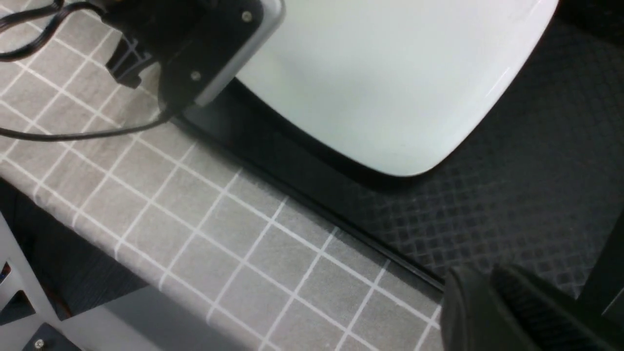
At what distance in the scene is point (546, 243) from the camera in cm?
33.3

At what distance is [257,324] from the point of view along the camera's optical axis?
0.334m

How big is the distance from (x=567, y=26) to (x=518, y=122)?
102mm

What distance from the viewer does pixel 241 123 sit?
0.380 metres

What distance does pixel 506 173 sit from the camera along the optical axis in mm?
350

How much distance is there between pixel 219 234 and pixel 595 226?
28.9cm

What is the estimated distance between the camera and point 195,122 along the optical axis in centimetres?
38.5

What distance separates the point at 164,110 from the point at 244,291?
173mm

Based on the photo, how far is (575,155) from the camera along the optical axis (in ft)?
1.150

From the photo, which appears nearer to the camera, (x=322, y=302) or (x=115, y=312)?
(x=322, y=302)

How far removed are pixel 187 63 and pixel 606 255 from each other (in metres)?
0.321

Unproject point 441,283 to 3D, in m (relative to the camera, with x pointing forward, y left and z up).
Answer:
(0.324, -0.088, -0.073)

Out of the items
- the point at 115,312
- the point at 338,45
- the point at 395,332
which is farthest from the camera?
the point at 115,312

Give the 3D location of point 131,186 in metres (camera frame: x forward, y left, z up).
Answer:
(0.376, 0.160, -0.003)

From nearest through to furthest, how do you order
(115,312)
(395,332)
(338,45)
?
(395,332), (338,45), (115,312)

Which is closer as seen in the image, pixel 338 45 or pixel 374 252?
pixel 374 252

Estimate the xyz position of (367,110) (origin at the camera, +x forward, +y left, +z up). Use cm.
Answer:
(37.5, -3.9, 6.2)

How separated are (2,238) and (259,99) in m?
0.387

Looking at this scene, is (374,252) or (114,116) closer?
(374,252)

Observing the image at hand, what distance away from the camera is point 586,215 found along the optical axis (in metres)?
0.337

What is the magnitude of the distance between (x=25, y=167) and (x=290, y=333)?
27.5 cm

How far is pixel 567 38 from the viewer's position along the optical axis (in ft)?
1.245

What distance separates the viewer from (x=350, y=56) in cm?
39.1
